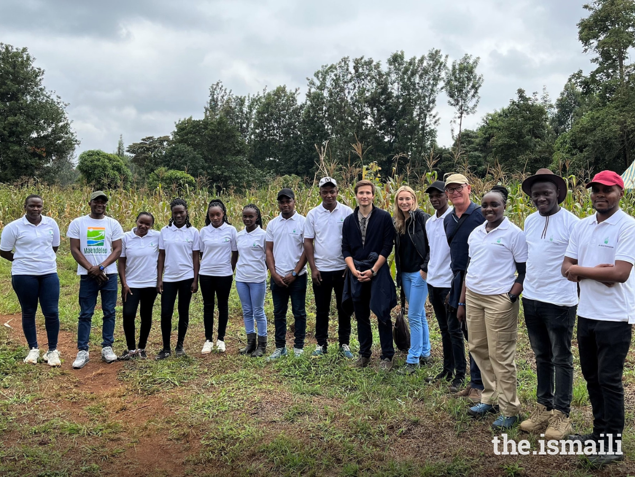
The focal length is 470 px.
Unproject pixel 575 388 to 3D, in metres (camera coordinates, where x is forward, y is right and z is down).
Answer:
(4.40, 2.41, 1.39)

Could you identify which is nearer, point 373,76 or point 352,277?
point 352,277

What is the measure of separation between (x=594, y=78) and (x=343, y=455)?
28.9 m

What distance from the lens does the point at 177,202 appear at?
5507 millimetres

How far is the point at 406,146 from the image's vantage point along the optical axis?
3327cm

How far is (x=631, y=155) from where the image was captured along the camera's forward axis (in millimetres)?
22342

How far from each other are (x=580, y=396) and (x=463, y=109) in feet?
109

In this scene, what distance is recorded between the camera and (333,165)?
768 centimetres

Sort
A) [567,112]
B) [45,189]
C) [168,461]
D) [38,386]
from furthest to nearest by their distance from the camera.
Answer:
[567,112] > [45,189] > [38,386] > [168,461]

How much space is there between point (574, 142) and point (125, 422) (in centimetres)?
2555

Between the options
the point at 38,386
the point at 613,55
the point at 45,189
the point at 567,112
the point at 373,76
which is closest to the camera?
the point at 38,386

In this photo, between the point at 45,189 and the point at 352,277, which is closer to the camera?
the point at 352,277

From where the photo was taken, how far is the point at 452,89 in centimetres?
3415

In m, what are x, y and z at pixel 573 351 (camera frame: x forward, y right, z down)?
(5.57, 3.01, 1.32)

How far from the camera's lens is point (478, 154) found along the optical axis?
3069 centimetres

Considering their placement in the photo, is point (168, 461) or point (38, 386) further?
point (38, 386)

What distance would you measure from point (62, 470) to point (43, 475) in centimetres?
12

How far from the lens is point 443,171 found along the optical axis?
27155mm

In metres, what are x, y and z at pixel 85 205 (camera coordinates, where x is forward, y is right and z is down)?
(13.03, -6.47, -0.93)

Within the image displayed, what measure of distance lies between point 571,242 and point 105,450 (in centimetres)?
367

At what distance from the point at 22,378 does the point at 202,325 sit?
2.59m

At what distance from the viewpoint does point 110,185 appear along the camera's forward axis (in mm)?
20124

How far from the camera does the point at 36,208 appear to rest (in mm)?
5103
